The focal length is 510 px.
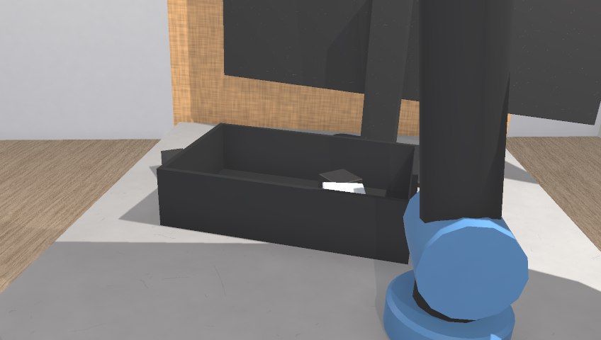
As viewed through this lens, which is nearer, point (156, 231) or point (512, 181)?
point (156, 231)

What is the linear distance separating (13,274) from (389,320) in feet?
6.211

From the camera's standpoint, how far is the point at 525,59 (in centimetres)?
72.3

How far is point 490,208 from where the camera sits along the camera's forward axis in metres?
0.384

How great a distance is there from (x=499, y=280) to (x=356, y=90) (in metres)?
0.505

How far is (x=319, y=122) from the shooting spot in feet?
3.307

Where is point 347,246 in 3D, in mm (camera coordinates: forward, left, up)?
(574, -53, -86)

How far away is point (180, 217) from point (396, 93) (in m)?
0.384

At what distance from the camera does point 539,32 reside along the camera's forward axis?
705 millimetres

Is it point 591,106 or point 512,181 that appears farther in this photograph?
point 512,181

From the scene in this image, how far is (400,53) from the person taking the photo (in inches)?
30.08

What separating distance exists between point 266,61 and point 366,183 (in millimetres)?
295

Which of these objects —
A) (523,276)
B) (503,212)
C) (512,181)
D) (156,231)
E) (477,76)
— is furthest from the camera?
(512,181)

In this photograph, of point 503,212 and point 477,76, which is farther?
point 503,212

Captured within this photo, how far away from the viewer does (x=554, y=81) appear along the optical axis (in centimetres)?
71.7

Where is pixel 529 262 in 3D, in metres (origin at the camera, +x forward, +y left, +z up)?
(0.579, -0.260, -0.105)

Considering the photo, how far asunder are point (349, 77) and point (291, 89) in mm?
179

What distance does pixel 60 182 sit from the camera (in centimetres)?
270.9

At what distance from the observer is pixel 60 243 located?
0.576m

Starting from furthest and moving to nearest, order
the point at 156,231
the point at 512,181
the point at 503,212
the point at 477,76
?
1. the point at 512,181
2. the point at 503,212
3. the point at 156,231
4. the point at 477,76

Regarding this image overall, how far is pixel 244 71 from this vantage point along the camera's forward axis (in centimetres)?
91.1

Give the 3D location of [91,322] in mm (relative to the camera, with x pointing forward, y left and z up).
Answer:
(453, 186, -136)

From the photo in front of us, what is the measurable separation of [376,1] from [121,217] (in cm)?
47.2
